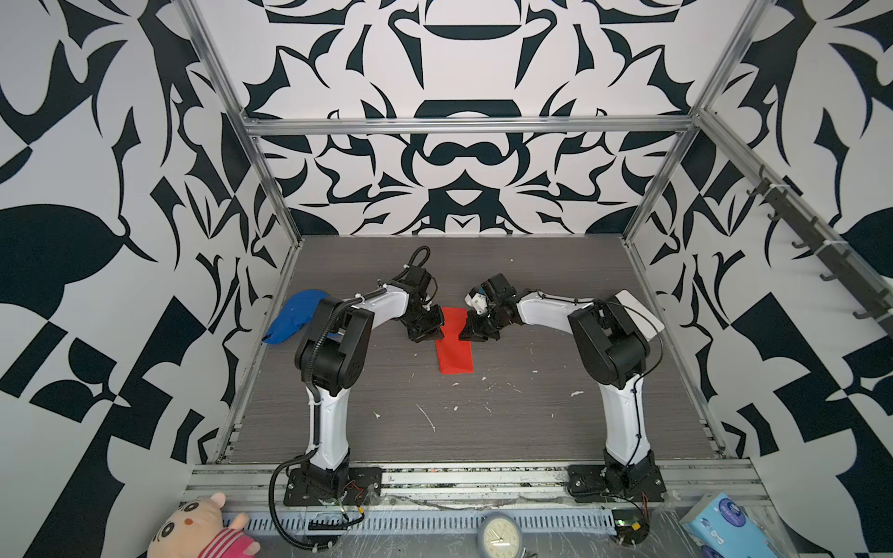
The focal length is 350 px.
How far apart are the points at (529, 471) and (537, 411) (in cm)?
13.3
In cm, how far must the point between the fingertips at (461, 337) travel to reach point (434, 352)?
8.9
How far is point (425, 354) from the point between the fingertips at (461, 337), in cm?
11.1
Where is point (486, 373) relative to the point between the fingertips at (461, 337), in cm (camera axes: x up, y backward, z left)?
-8.1, 6.8, -6.3
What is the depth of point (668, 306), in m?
1.09
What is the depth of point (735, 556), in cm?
64.3
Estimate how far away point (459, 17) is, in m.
0.78
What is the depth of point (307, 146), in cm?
101.4
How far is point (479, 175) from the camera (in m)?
1.11
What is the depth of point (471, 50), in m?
0.83
